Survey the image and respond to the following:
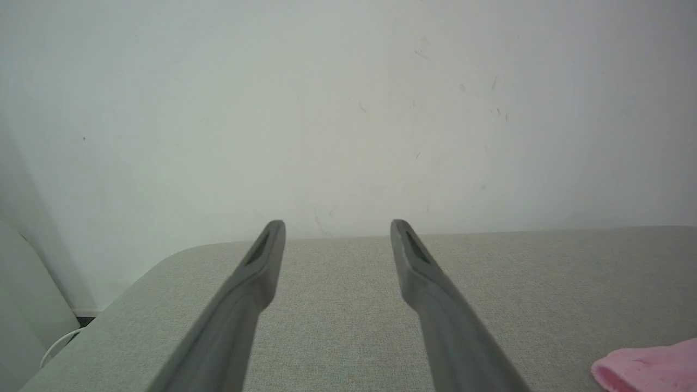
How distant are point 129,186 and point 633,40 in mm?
1092

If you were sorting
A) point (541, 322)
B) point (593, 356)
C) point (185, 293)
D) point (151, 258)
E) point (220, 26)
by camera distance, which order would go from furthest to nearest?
point (151, 258), point (220, 26), point (185, 293), point (541, 322), point (593, 356)

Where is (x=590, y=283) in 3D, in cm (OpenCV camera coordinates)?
(30.1, 11.6, 31.8)

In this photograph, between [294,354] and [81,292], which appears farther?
[81,292]

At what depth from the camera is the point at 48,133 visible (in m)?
0.563

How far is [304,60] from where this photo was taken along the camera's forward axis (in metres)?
0.499

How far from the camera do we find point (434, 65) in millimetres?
498

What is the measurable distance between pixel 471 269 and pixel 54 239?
0.995 m

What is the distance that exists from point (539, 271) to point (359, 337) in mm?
259

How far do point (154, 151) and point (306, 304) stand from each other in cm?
49.6

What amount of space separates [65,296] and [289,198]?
2.587ft

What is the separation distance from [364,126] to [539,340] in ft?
1.402

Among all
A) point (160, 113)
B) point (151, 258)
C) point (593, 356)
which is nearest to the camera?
point (593, 356)

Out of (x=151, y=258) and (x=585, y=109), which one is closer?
(x=585, y=109)

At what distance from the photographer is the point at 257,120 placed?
21.46 inches

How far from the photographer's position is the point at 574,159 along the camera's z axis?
56.5 centimetres

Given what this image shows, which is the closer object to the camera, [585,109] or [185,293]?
[185,293]

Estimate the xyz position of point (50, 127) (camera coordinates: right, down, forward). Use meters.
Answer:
(-0.646, -0.136, 0.557)

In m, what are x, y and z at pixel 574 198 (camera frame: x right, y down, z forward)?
(0.525, 0.023, 0.602)

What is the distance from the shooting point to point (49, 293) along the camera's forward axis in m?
0.711

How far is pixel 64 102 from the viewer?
1.759ft

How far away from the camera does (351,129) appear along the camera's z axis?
0.547 m

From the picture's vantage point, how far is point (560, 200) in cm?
60.2
